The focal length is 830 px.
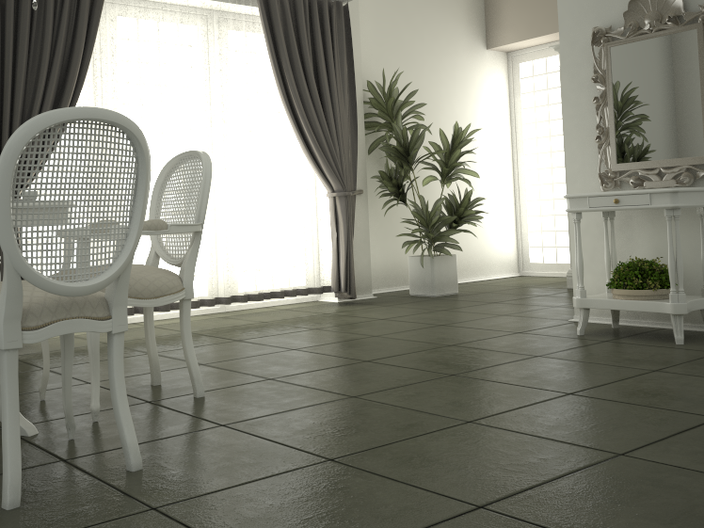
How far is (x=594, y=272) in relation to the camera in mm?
5321

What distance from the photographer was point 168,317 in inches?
256

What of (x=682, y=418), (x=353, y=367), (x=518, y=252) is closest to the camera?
(x=682, y=418)

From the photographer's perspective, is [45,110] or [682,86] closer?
[682,86]

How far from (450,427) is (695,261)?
2584 mm

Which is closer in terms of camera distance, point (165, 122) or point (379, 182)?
point (165, 122)

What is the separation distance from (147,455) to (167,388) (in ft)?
3.56

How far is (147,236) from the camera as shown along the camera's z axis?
599 cm

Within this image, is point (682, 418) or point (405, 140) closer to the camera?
point (682, 418)

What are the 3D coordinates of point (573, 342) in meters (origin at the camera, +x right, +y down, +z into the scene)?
(1.19, 0.42, 4.60)

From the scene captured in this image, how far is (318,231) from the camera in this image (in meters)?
7.01

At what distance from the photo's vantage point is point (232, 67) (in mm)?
6495

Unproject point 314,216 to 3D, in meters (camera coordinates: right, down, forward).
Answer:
(-0.32, -0.41, 7.01)

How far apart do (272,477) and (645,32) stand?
369 centimetres

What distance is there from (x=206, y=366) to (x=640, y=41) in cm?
311

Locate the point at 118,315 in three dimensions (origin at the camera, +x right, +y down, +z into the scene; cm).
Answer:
(-70, 15, 248)

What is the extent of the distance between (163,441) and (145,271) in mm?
821

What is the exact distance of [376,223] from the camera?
314 inches

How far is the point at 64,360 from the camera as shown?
2861 mm

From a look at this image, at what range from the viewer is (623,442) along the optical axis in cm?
263

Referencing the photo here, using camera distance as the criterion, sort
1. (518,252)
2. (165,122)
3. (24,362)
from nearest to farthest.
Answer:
1. (24,362)
2. (165,122)
3. (518,252)

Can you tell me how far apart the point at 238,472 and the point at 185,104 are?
4.24 meters

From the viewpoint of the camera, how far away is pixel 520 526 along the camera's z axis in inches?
77.9
